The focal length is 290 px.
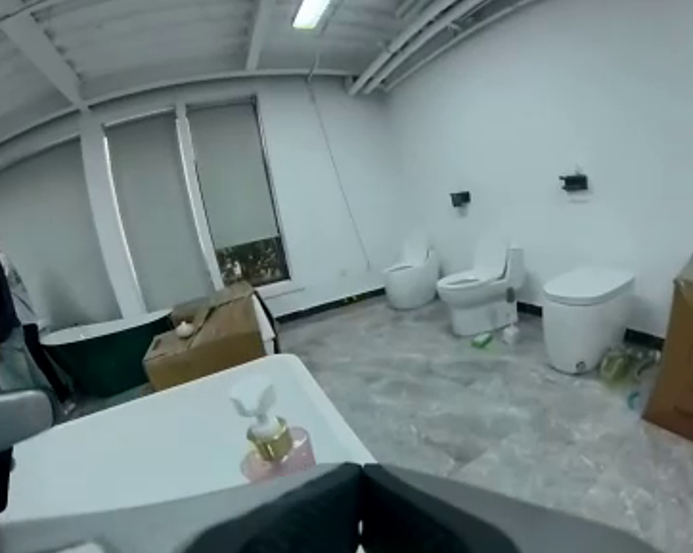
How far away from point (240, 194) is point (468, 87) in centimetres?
256.7

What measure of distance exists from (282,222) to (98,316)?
230.9 centimetres

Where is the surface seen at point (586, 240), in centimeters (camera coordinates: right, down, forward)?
(173.0, -32.2, 174.6)

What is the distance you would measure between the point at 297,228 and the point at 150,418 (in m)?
2.871

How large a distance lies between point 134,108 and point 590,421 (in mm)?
4496

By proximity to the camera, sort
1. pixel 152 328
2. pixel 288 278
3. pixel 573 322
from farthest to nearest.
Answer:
pixel 288 278 → pixel 152 328 → pixel 573 322

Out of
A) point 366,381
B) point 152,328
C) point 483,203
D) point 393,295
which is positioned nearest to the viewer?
point 366,381

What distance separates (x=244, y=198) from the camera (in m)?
3.221

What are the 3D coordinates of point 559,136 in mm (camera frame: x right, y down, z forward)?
(1531, -1082, 1769)

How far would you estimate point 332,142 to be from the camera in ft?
11.269

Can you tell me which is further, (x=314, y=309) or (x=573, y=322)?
(x=314, y=309)

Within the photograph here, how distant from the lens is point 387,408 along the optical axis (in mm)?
1449

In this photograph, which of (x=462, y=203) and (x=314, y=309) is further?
(x=314, y=309)

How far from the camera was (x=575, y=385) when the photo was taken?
4.069 feet

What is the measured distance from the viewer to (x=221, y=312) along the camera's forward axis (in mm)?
1707

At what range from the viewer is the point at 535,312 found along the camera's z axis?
89.15 inches

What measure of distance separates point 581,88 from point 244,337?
2804mm

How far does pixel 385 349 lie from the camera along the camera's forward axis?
2195mm

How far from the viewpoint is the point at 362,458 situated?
44.0 cm

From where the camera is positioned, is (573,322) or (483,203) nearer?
(573,322)

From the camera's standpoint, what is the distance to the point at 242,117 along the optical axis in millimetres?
3131

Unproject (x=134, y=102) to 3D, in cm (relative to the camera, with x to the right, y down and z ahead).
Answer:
(-224.6, -192.7, 258.1)

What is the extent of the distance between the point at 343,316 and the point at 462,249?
149.1 cm
